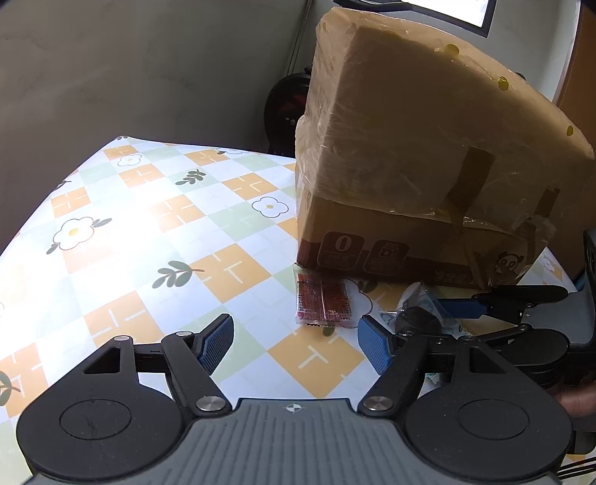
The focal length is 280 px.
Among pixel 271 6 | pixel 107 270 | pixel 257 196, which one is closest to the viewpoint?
pixel 107 270

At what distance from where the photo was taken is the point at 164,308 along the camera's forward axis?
209mm

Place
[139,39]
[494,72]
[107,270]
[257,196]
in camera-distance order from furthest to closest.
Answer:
[139,39] → [257,196] → [107,270] → [494,72]

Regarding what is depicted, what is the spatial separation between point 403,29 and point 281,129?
122.4cm

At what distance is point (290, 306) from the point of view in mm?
236

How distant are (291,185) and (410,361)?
33.0 cm

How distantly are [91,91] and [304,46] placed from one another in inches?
42.66

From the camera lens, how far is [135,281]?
221 mm

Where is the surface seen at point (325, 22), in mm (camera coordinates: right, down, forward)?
(22, -176, 176)

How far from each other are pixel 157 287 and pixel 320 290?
0.144 meters

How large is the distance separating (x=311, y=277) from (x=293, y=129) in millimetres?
1125

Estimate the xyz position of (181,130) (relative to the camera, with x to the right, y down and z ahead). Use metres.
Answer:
(-0.494, -0.475, 1.070)

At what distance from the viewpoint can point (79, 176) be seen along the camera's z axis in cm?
32.3

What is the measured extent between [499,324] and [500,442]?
29.2cm

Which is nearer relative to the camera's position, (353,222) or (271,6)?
(353,222)

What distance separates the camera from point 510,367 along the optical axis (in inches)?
2.51

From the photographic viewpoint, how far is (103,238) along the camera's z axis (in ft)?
0.812

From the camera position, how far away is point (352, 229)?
0.764ft

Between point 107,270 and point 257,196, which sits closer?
point 107,270

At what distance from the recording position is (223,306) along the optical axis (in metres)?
0.223

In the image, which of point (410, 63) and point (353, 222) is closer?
point (410, 63)

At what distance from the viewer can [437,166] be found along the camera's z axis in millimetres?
187

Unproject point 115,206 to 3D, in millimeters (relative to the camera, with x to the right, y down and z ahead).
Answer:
(-218, -44, 288)
